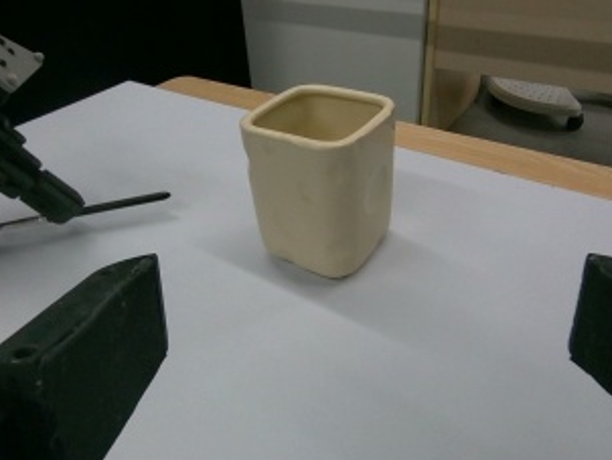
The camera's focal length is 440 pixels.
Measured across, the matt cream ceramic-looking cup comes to 9.5 cm.
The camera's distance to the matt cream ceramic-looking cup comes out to 25.7 cm.
